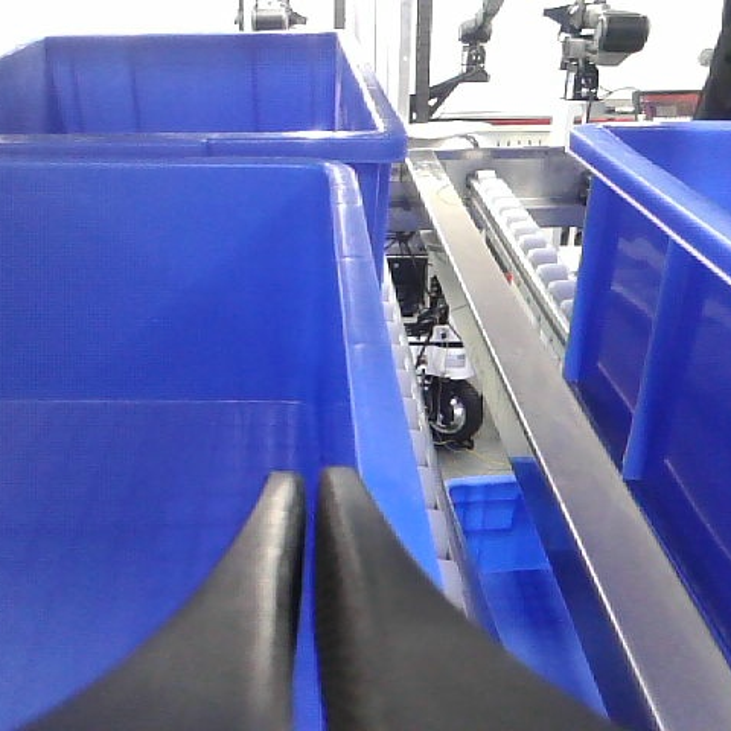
How far forward is the blue bin near <690, 364>, measured from the fingertips along where the gripper points?
Answer:
22.2 cm
how far left or right do the fingers have to go to be in line with the blue bin near <690, 364>
Answer:
right by 18.2 cm
